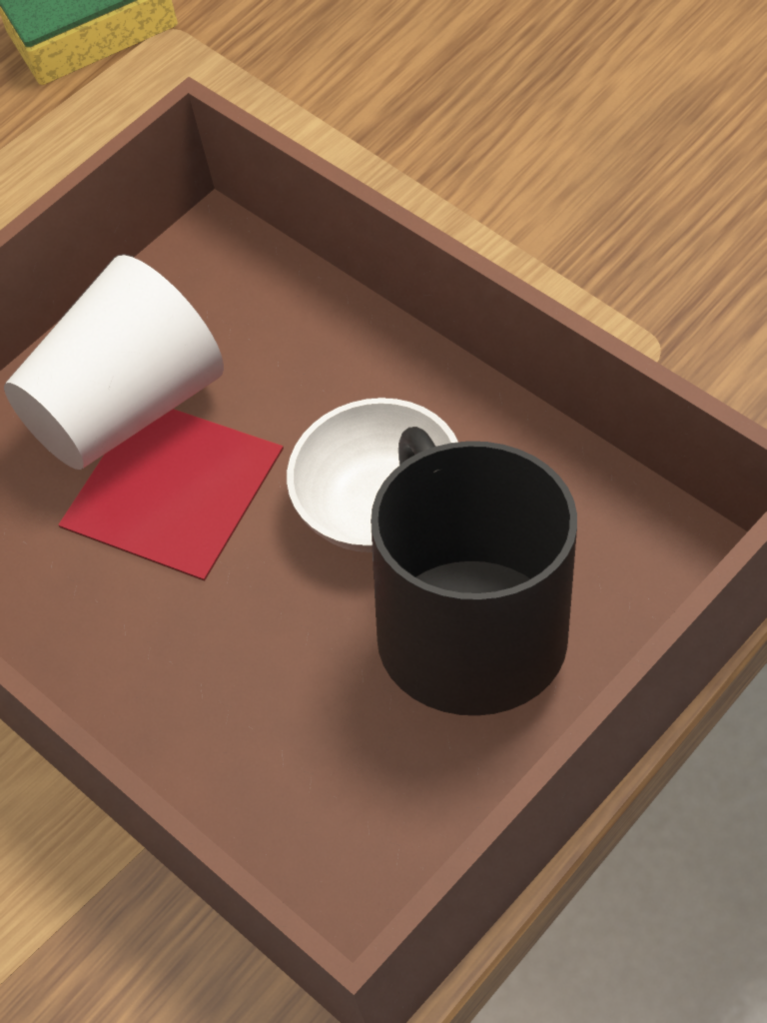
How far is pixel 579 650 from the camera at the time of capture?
0.835 metres

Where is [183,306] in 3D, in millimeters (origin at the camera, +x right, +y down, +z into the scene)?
(-95, -98, 882)

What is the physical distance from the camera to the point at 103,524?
900 mm

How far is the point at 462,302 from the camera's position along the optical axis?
35.49 inches

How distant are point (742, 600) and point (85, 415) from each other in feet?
1.035

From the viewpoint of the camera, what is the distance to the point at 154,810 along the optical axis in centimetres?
73.6

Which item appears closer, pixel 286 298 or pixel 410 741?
pixel 410 741

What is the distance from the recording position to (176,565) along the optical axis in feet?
2.893

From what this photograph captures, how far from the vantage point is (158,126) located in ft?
3.127

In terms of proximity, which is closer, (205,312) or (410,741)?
(410,741)

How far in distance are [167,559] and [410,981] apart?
0.252 meters

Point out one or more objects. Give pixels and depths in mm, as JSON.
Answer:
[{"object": "cup", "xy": [113, 364], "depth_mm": 873}, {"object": "tile", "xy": [173, 492], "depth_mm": 906}]

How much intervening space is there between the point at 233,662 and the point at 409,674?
3.97 inches

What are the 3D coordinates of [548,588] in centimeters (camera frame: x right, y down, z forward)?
(6.7, 3.1, 74.8)

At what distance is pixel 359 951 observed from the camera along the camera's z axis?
0.770 metres

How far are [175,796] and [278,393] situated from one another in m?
0.223

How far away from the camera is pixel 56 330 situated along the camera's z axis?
0.888m

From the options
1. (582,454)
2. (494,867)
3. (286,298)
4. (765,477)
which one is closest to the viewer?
(494,867)
